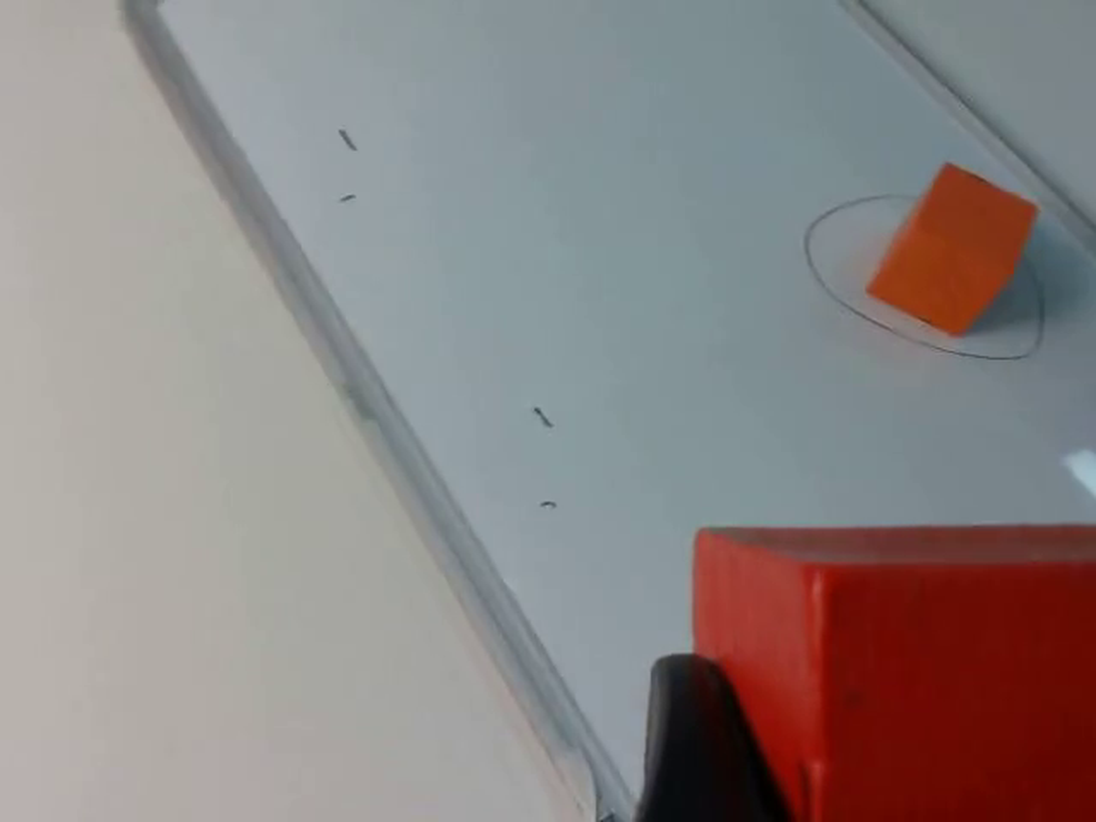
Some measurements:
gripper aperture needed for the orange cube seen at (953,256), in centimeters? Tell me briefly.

Roughly 5 cm.

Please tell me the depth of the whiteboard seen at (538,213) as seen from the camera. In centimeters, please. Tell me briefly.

Estimated at 52 cm.

